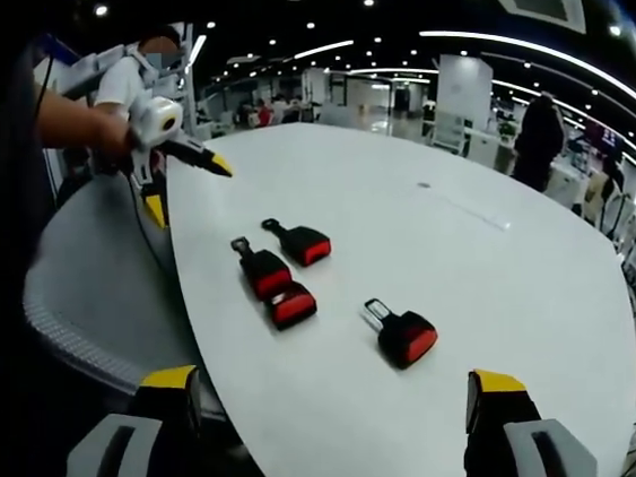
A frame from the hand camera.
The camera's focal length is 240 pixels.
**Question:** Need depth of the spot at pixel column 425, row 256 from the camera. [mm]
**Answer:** around 357 mm

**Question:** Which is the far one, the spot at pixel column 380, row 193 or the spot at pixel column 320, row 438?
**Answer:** the spot at pixel column 380, row 193

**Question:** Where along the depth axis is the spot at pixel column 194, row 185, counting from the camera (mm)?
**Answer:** around 683 mm

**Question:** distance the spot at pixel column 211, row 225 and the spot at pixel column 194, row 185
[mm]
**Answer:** around 318 mm

